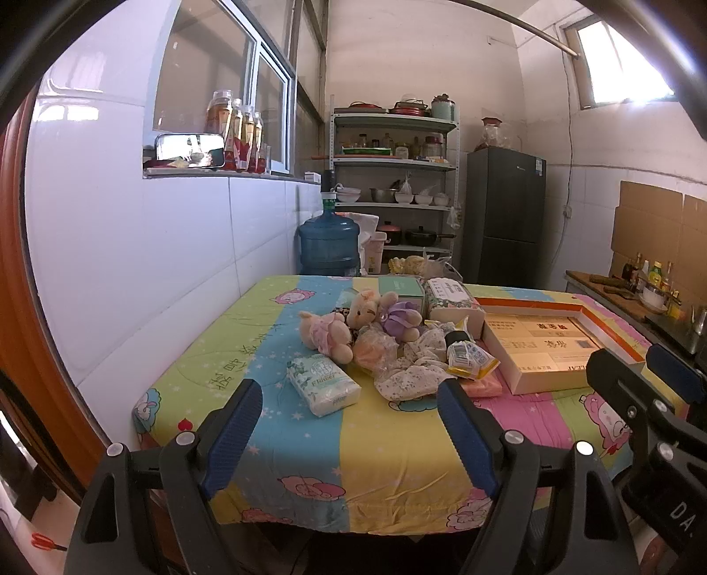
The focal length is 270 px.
Q: What's the camera's distance to the dark fridge near 506,217?
A. 3.04 metres
B. 1.72 metres
A: B
Q: how far away is the cream bunny near 363,309 from the camera in this shot
A. 0.18 metres
B. 0.67 metres
C. 0.35 metres
A: C
Q: distance from camera to the tissue pack near 322,385?
A. 0.26 metres
B. 0.18 metres
A: A
Q: Judge whether the spot at 540,151 lies more than 3 metres away from the camera.
A. No
B. Yes
A: A
